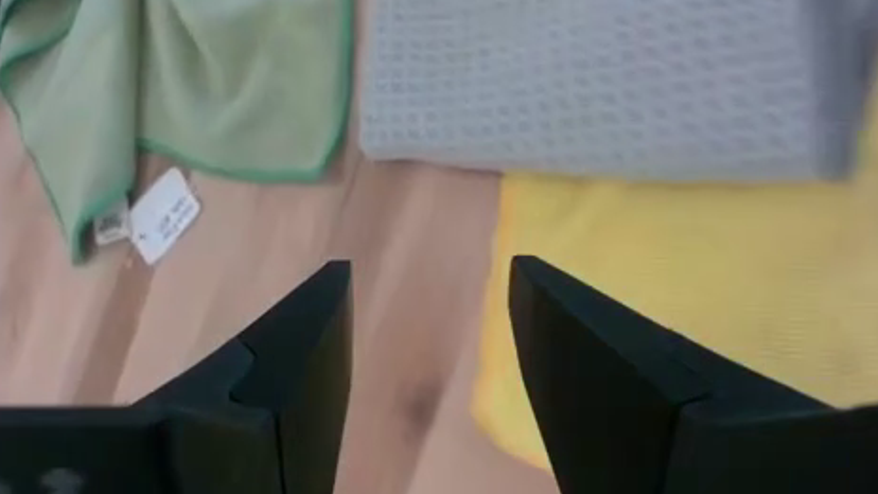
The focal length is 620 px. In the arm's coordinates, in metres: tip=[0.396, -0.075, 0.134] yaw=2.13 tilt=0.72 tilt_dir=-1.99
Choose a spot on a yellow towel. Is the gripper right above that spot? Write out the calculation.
Yellow towel: pixel (808, 275)
Spot straight below the gripper: (563, 304)
Error right in the picture ~ 0.079 m
Error up in the picture ~ 0.007 m
Picture right, in the arm's axes = (cos(yaw), sin(yaw)) = (cos(2.13), sin(2.13)) = (-0.531, 0.848)
Picture up, in the arm's axes = (-sin(yaw), cos(yaw)) = (-0.848, -0.531)
Move = error right * picture right + error up * picture up = 0.079 * (-0.531, 0.848) + 0.007 * (-0.848, -0.531) = (-0.048, 0.063) m
Target = tip + move = (0.396, -0.075) + (-0.048, 0.063) = (0.348, -0.012) m
Length of the move = sqrt((-0.048)**2 + 0.063**2) = 0.079 m
Lined up (within 0.02 m)? 0.079 >= 0.02, so no
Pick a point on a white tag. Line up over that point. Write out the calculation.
White tag: pixel (165, 211)
Spot straight below the gripper: (563, 304)
Error right in the picture ~ -0.210 m
Error up in the picture ~ 0.053 m
Picture right, in the arm's axes = (cos(yaw), sin(yaw)) = (cos(2.13), sin(2.13)) = (-0.531, 0.848)
Picture up, in the arm's axes = (-sin(yaw), cos(yaw)) = (-0.848, -0.531)
Move = error right * picture right + error up * picture up = -0.210 * (-0.531, 0.848) + 0.053 * (-0.848, -0.531) = (0.067, -0.206) m
Target = tip + move = (0.396, -0.075) + (0.067, -0.206) = (0.463, -0.281) m
Length of the move = sqrt(0.067**2 + (-0.206)**2) = 0.217 m
Lined up before the move (within 0.02 m)? 0.217 >= 0.02, so no
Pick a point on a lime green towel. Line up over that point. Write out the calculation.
Lime green towel: pixel (169, 42)
Spot straight below the gripper: (563, 304)
Error right in the picture ~ -0.199 m
Error up in the picture ~ 0.144 m
Picture right, in the arm's axes = (cos(yaw), sin(yaw)) = (cos(2.13), sin(2.13)) = (-0.531, 0.848)
Picture up, in the arm's axes = (-sin(yaw), cos(yaw)) = (-0.848, -0.531)
Move = error right * picture right + error up * picture up = -0.199 * (-0.531, 0.848) + 0.144 * (-0.848, -0.531) = (-0.016, -0.245) m
Target = tip + move = (0.396, -0.075) + (-0.016, -0.245) = (0.380, -0.320) m
Length of the move = sqrt((-0.016)**2 + (-0.245)**2) = 0.246 m
Lined up before the move (within 0.02 m)? 0.246 >= 0.02, so no
